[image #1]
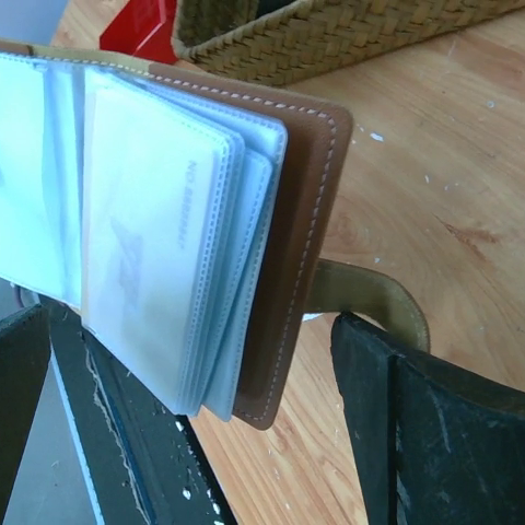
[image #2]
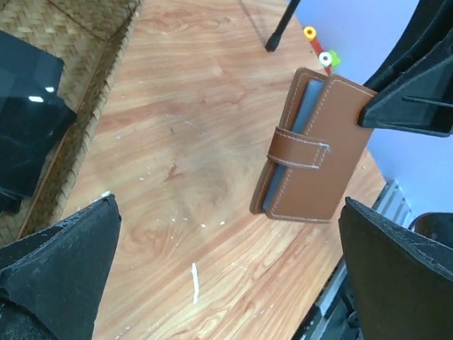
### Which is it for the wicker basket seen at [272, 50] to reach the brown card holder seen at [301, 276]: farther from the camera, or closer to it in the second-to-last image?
closer

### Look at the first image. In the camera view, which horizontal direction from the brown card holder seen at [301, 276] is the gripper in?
left

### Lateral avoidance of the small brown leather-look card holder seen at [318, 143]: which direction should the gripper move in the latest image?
left

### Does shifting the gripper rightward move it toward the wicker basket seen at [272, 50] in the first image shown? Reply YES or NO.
YES

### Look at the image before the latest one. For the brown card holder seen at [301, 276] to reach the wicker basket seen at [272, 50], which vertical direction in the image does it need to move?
up

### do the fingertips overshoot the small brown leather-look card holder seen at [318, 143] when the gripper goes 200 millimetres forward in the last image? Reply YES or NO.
YES

